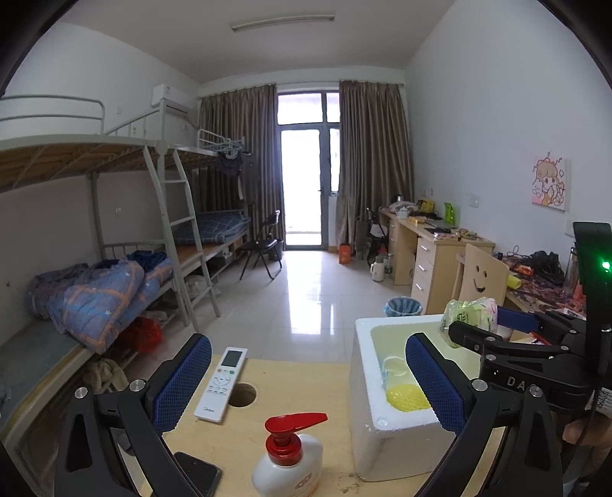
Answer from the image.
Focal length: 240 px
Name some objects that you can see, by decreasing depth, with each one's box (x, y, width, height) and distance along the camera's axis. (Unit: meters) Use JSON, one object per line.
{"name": "black folding chair", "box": [366, 208, 23, 58], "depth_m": 2.907}
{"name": "blue plaid quilt", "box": [174, 210, 76, 35], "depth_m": 2.898}
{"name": "black folding chair", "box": [238, 210, 44, 70], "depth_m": 2.840}
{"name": "white electric kettle", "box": [370, 255, 15, 27], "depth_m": 2.575}
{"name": "blue trash bin", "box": [384, 297, 39, 20], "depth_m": 1.627}
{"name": "white remote control", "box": [194, 347, 53, 75], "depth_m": 0.312}
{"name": "white foam box", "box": [349, 315, 131, 166], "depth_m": 0.153}

